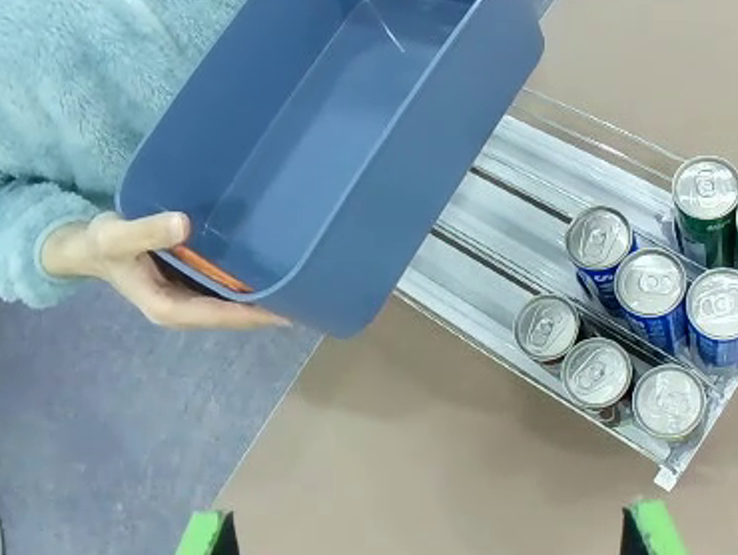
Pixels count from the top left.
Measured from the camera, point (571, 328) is 514 millimeters away.
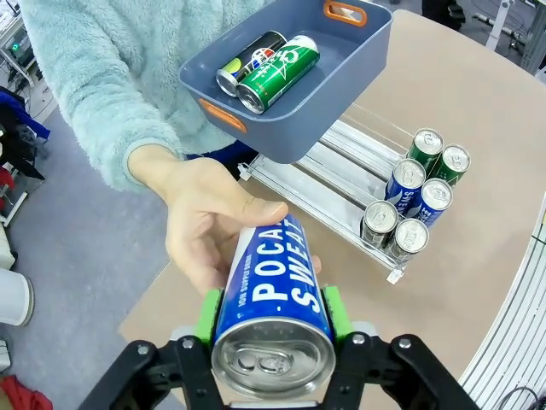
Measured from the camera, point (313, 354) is 112 millimeters away.
